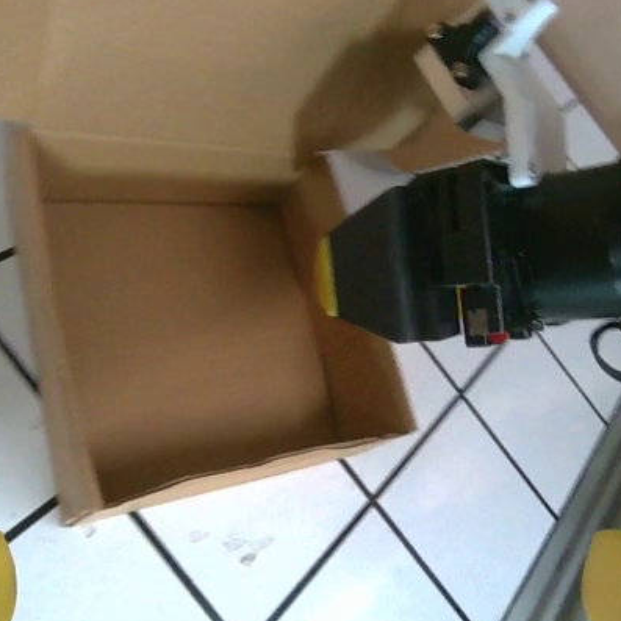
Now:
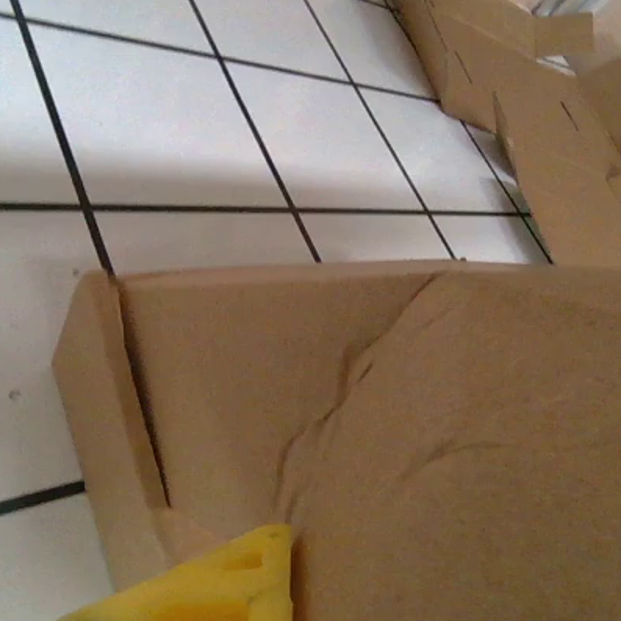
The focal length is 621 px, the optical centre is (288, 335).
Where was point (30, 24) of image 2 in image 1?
out of view
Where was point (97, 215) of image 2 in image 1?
out of view
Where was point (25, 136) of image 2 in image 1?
out of view
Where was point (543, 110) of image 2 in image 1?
out of view
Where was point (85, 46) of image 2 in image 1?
out of view
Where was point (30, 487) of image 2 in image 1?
out of view
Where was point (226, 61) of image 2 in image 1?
out of view
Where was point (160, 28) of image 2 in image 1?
out of view
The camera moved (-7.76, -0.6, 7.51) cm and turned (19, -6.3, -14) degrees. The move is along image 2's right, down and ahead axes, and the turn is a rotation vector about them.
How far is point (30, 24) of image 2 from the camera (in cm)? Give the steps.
Match in image 1: out of view, so can't triangulate
Estimated depth ≈ 26.0 cm
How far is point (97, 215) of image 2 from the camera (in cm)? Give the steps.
Match in image 1: out of view, so can't triangulate
Estimated depth ≈ 22.9 cm
